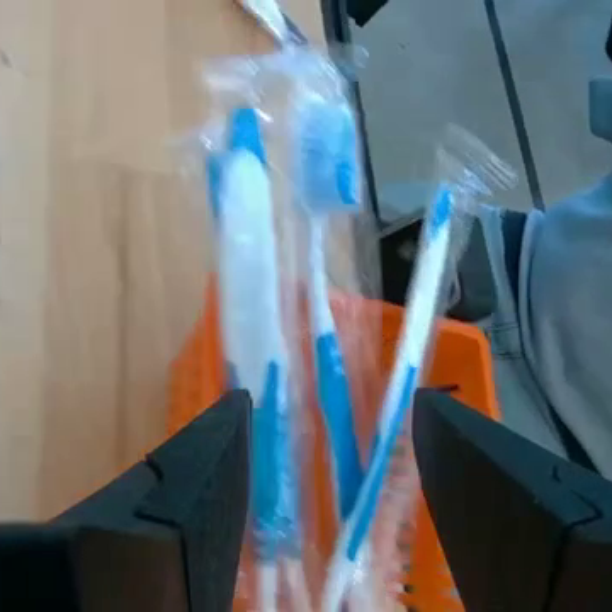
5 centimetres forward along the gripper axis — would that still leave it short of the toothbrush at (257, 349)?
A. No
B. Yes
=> A
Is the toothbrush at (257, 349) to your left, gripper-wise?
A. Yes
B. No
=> A
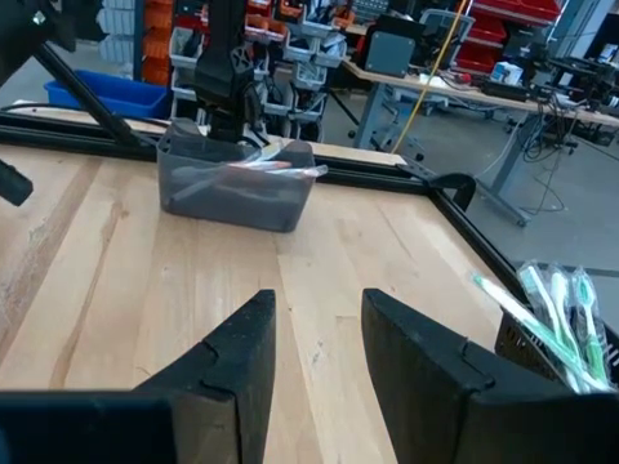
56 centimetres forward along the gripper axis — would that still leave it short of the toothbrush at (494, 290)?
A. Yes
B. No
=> B
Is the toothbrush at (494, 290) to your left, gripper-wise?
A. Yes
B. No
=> B
